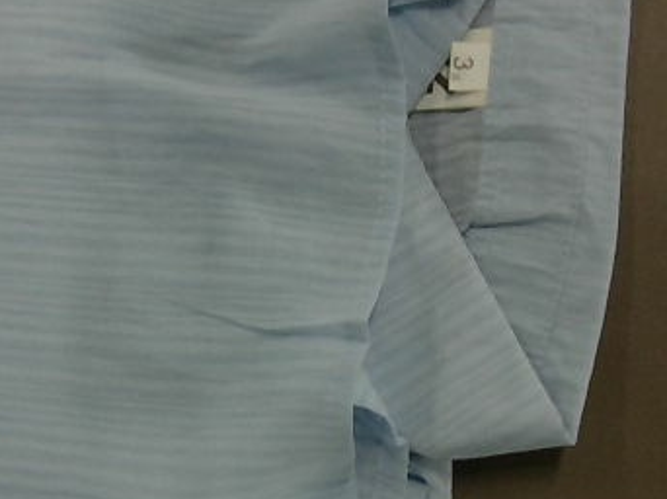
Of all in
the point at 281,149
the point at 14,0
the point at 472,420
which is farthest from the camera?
the point at 14,0

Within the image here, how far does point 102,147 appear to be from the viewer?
0.292 m

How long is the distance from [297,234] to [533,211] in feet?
0.235

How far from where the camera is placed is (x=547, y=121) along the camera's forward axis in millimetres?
270

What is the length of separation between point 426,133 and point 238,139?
5.9 cm

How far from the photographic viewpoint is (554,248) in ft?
0.867

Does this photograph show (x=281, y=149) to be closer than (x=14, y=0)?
Yes

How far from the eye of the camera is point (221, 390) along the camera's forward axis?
0.275 m

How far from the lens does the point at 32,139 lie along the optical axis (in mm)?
295

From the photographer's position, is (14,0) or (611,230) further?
(14,0)

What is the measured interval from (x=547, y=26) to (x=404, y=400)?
0.395 ft

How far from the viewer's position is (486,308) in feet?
0.870

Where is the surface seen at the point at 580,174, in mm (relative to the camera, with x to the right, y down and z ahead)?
(73, -22, 266)

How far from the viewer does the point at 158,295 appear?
0.282 meters

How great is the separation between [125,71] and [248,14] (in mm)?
43

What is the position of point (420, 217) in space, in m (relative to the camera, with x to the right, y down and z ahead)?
(0.026, -0.010, 0.273)

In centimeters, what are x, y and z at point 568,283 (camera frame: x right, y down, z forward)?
(6.9, 1.0, 26.2)

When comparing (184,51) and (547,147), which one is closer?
(547,147)

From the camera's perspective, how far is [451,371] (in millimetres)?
263

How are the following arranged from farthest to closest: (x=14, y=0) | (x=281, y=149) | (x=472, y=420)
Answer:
1. (x=14, y=0)
2. (x=281, y=149)
3. (x=472, y=420)

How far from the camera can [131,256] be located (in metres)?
0.285

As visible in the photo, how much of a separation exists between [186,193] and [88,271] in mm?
39

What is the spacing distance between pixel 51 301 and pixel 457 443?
0.134 meters
